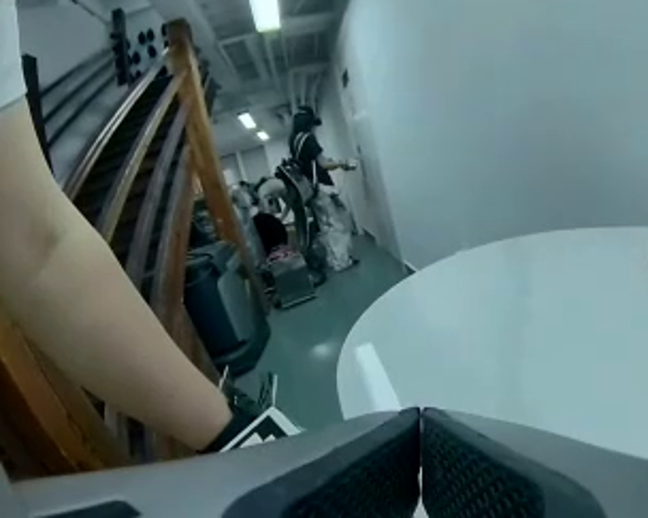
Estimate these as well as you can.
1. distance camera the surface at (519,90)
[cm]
70.3 cm.
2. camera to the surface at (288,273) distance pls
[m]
2.688 m.
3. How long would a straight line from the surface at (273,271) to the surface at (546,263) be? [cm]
239.9 cm.
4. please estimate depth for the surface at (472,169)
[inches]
43.4 in.
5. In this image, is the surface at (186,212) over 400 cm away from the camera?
No.
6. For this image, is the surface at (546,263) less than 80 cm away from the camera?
Yes.
